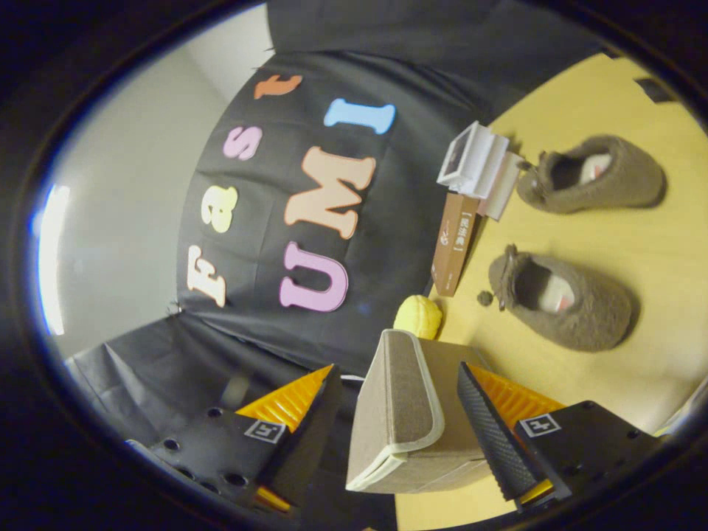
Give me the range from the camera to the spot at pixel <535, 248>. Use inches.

11.1 in

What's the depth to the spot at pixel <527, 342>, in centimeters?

23.3 cm

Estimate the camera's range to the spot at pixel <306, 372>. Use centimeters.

98.9 cm

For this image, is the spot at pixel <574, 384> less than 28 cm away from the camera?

yes

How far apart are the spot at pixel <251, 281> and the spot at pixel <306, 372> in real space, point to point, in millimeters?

531 mm

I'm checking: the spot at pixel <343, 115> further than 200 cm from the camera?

no

